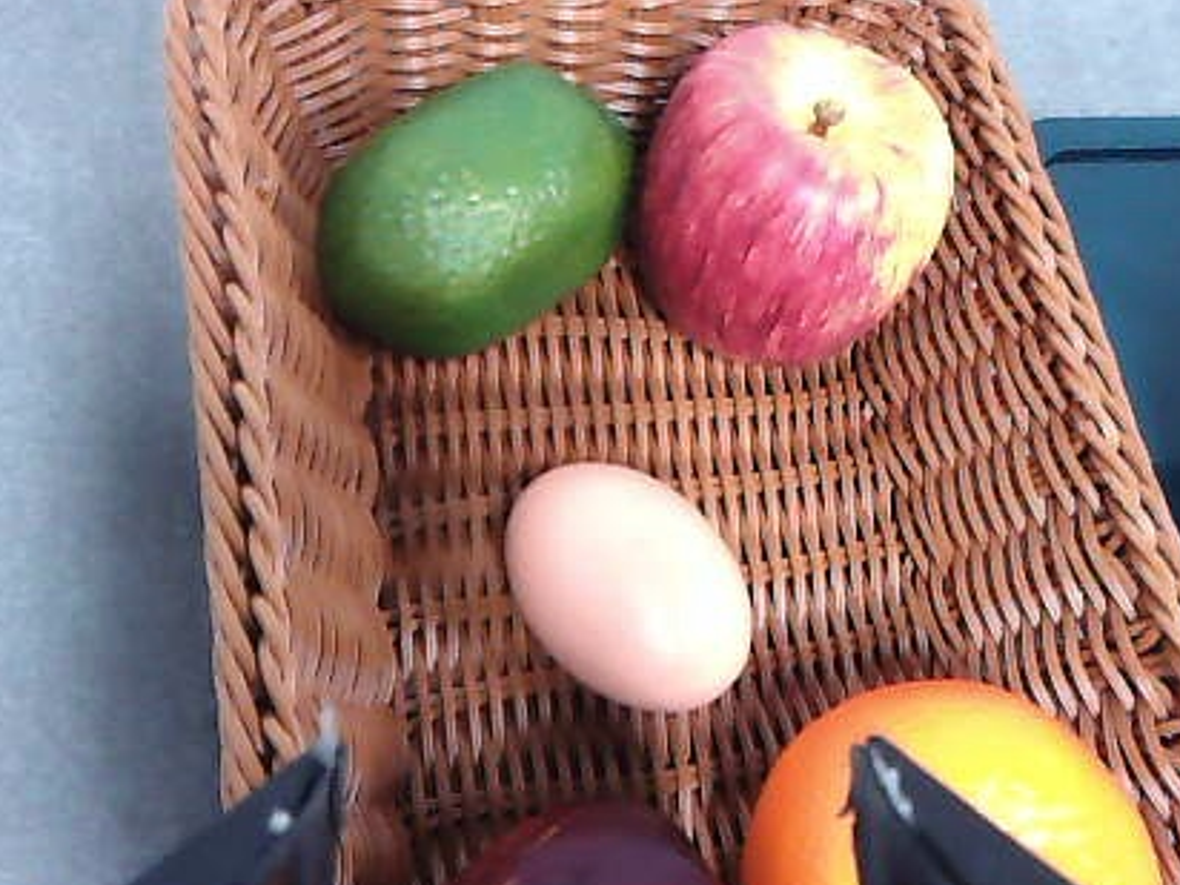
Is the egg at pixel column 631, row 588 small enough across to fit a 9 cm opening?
yes
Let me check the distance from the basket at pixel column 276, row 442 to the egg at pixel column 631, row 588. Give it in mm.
76 mm
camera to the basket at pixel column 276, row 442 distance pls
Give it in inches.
9.8 in
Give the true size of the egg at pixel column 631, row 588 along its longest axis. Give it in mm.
60 mm
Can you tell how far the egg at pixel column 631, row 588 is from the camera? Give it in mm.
263 mm
